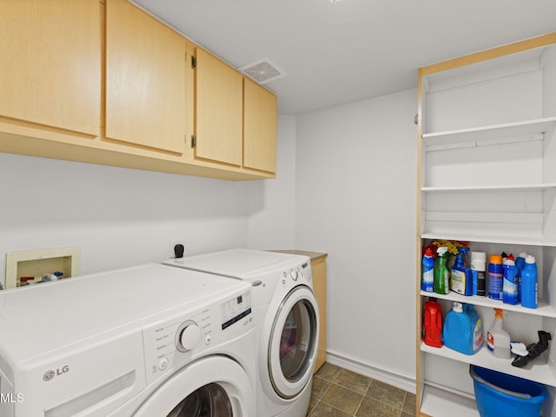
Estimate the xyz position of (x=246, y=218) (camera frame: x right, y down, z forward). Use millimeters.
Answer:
(-298, 92, 2540)

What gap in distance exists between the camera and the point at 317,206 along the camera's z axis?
2.60m

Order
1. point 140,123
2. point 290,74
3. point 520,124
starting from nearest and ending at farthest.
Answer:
point 140,123 → point 520,124 → point 290,74

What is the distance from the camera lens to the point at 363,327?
2355 millimetres

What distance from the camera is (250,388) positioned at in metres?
1.11

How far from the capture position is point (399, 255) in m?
2.19

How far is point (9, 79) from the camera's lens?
84 cm

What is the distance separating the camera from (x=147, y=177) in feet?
5.58

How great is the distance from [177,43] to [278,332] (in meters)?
1.56

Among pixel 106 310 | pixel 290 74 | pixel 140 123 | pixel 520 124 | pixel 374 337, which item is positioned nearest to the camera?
pixel 106 310

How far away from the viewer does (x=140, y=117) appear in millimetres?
1219

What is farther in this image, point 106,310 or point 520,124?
point 520,124

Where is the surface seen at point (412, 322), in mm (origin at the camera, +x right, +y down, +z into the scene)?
(1027, 876, 2140)

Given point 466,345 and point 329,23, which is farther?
point 466,345

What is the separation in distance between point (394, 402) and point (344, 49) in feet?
7.85

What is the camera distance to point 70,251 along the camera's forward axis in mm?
1334

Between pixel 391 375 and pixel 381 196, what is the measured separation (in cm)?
143

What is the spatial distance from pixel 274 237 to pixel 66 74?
2014mm

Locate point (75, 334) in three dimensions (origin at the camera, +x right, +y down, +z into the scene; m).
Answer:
(-0.52, 0.33, 0.68)

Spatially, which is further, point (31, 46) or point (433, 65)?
point (433, 65)

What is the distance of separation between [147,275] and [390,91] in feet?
7.06

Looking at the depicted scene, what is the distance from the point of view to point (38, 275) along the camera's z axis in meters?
1.25

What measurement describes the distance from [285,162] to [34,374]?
2402mm
